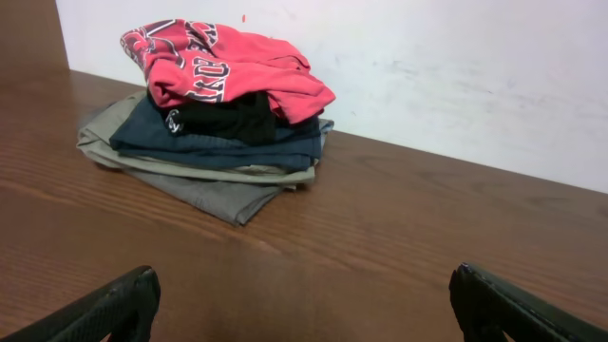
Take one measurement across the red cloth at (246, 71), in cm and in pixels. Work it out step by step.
Actual size ≈ 22.0 cm
Edge pixels: (132, 58), (320, 81)
Apparent size = √((320 - 132)² + (81 - 58)²) = 189 px
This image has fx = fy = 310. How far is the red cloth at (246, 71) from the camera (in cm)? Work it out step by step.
Distance from the camera = focal length · actual size / apparent size = 310 · 22.0 / 189 = 36.1 cm
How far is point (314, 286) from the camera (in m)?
0.292
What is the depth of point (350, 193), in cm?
43.6
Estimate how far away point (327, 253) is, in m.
0.332
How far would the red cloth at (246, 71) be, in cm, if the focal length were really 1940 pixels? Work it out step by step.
Distance from the camera = focal length · actual size / apparent size = 1940 · 22.0 / 189 = 225.8 cm
